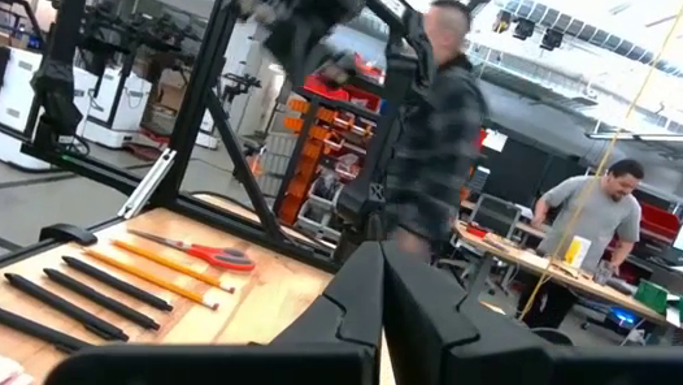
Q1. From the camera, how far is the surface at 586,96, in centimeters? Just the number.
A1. 461.4

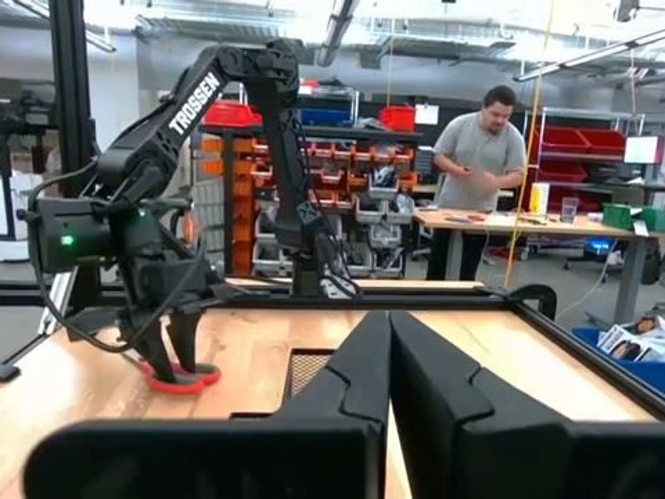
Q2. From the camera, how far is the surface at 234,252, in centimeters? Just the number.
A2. 268.2

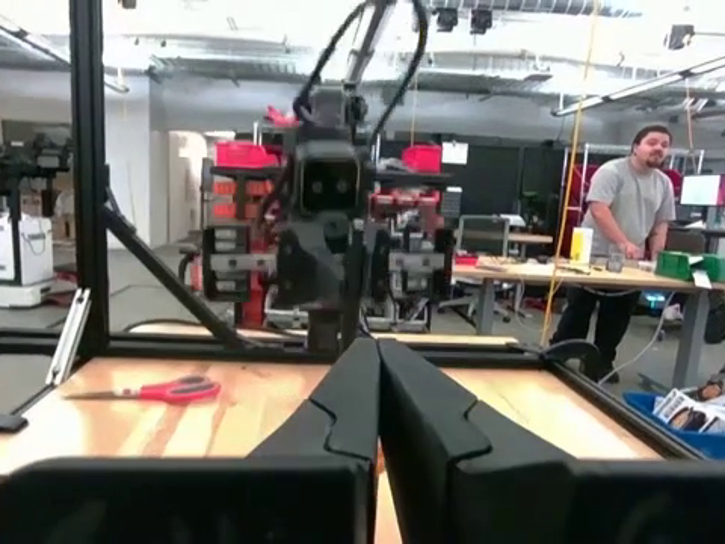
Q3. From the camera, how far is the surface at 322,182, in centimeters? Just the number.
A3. 36.1

